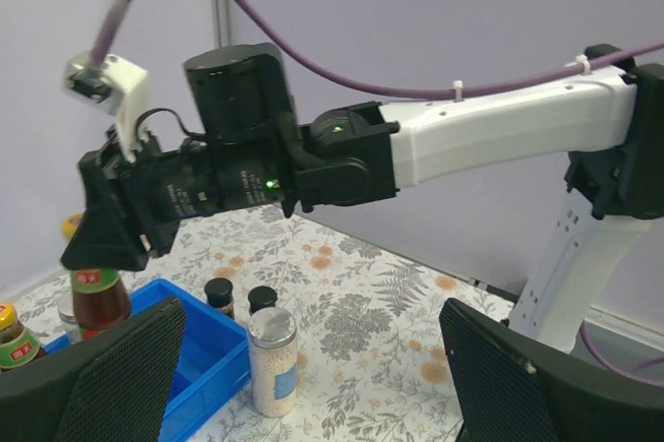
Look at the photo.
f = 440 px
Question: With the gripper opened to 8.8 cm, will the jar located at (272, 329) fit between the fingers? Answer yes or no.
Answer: yes

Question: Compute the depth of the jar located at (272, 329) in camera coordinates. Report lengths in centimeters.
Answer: 50.8 cm

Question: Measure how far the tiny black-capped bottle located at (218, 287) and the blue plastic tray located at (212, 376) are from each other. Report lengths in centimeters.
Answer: 13.8 cm

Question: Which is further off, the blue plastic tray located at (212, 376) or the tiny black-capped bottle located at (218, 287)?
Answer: the tiny black-capped bottle

